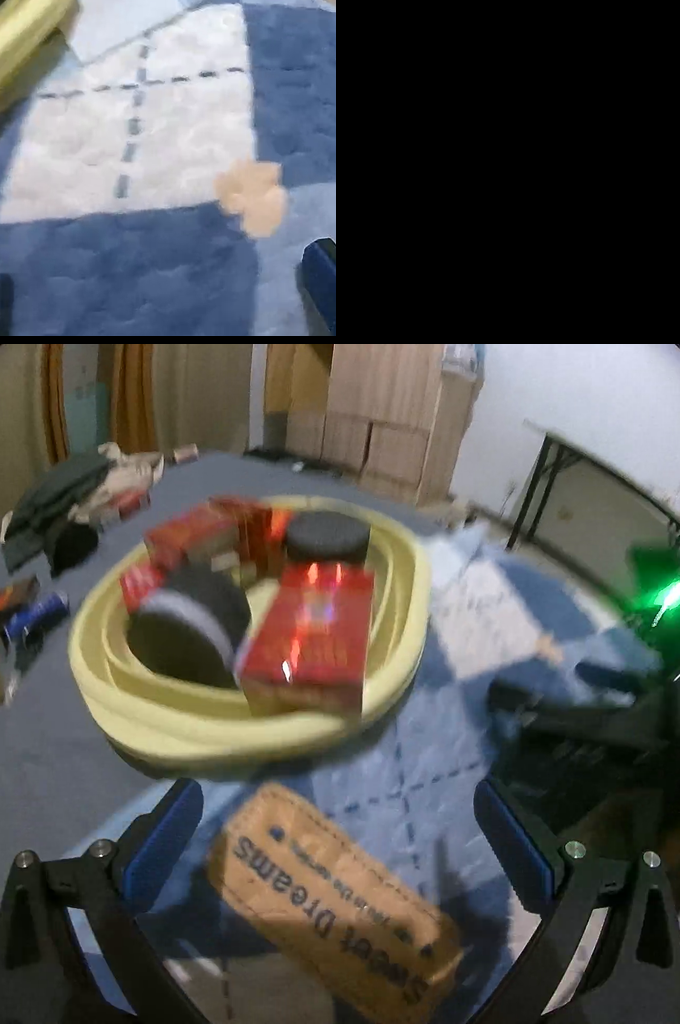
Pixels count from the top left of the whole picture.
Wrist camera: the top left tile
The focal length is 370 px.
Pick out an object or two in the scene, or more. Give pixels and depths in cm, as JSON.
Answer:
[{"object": "blue-and-white checked blanket", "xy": [326, 96], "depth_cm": 16.3}]

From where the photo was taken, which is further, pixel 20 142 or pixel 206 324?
pixel 20 142

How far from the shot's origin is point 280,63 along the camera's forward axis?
175 millimetres

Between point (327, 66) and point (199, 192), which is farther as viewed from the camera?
point (327, 66)

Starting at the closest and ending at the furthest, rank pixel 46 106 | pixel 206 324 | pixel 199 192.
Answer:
pixel 206 324 → pixel 199 192 → pixel 46 106

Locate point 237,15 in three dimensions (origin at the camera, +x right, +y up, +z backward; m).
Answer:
(0.040, 0.085, -0.195)

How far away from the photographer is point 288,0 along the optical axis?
0.676 ft

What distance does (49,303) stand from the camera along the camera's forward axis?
0.118m

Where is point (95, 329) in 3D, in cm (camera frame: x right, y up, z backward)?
(-2.3, -5.4, -11.5)

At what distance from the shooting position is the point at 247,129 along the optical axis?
154 mm

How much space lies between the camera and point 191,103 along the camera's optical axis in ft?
0.534

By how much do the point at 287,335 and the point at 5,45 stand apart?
160mm

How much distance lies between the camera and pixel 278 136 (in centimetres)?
15.2

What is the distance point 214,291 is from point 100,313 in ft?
0.129

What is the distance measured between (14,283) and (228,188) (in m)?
0.086

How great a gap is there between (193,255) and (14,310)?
66 millimetres

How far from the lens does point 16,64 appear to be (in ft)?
0.522

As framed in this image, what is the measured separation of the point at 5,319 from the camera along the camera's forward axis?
0.113 m
